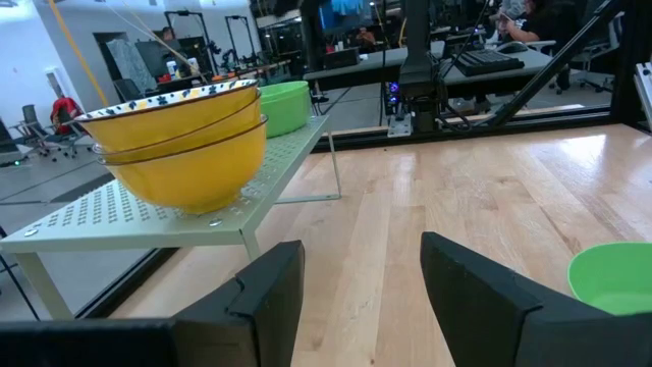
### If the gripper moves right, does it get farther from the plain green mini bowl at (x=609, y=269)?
No.

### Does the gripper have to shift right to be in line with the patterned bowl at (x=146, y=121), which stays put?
No.

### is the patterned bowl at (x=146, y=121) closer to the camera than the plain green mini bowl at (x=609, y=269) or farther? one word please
Closer.

